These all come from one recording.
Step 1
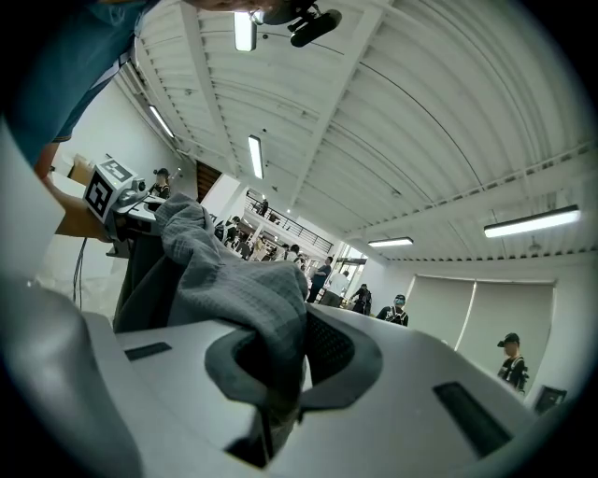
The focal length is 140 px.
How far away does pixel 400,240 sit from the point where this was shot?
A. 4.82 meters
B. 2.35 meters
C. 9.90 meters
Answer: B. 2.35 meters
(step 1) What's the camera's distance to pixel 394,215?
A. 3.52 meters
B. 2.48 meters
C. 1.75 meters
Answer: B. 2.48 meters
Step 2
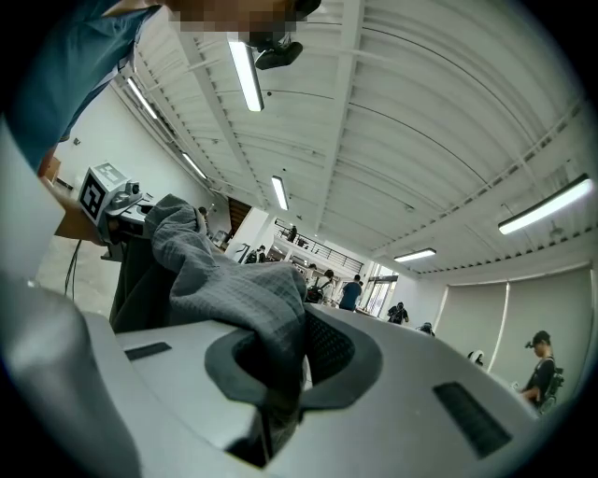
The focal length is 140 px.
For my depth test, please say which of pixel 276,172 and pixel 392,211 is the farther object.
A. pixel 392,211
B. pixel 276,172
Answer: B. pixel 276,172
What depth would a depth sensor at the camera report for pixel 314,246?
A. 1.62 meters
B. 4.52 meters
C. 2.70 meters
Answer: B. 4.52 meters
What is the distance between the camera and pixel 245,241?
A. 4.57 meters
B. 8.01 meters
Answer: A. 4.57 meters
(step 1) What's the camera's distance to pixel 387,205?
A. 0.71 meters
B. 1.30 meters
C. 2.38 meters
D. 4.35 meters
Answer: C. 2.38 meters
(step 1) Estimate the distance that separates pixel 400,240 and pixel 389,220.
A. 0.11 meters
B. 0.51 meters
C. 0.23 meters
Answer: B. 0.51 meters
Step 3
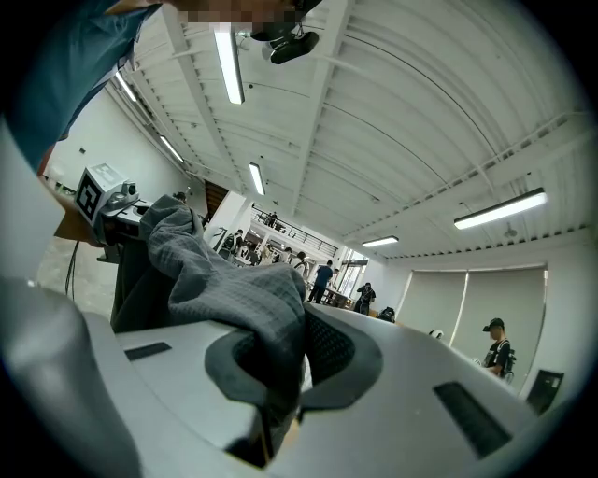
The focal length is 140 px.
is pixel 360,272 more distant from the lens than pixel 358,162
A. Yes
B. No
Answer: A. Yes
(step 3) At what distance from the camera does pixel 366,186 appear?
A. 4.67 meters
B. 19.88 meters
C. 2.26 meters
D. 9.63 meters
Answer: C. 2.26 meters
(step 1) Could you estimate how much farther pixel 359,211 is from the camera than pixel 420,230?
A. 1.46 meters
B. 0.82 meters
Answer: B. 0.82 meters
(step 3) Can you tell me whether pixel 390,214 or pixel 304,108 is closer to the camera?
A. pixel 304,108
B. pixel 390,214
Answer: A. pixel 304,108
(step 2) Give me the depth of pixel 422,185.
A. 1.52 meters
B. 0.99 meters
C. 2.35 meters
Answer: A. 1.52 meters
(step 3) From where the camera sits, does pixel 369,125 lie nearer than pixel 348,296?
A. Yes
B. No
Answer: A. Yes
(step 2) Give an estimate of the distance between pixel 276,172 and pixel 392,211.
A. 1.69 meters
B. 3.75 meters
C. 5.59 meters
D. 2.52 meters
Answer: D. 2.52 meters
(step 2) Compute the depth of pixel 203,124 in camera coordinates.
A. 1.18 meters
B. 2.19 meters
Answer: B. 2.19 meters
